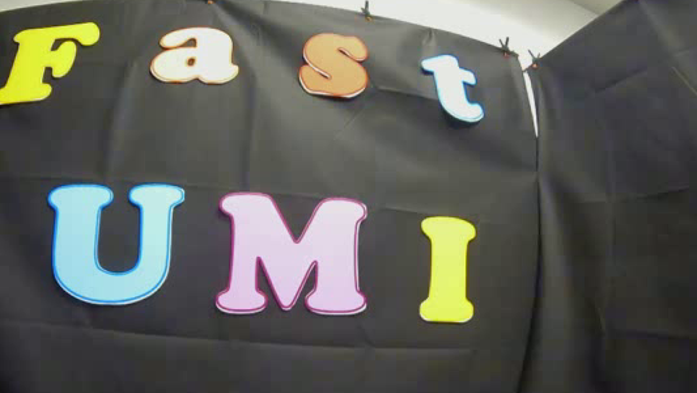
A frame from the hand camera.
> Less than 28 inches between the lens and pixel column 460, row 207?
No
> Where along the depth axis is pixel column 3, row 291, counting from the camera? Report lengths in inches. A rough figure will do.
27 inches
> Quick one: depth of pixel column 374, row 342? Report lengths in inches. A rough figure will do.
37 inches
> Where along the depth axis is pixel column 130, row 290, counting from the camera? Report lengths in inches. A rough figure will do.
32 inches
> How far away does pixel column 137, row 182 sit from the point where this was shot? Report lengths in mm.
886 millimetres
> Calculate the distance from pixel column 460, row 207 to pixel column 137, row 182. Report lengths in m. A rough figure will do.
0.82 metres
